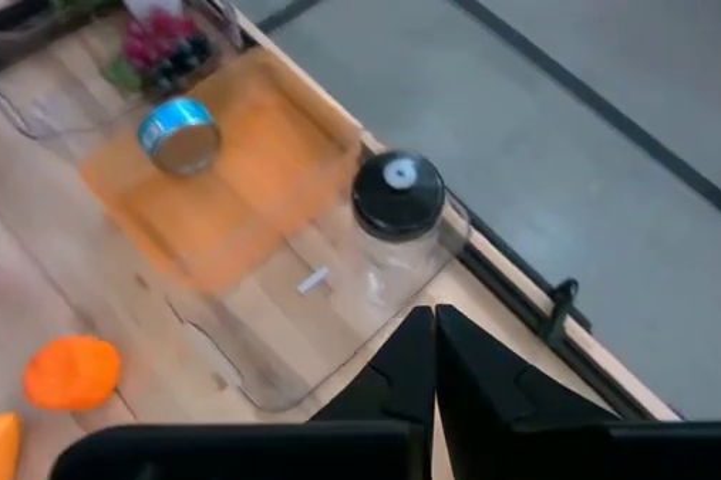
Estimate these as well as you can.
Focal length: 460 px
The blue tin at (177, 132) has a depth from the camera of 48.7 centimetres.
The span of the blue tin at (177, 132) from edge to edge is 7.8 centimetres.
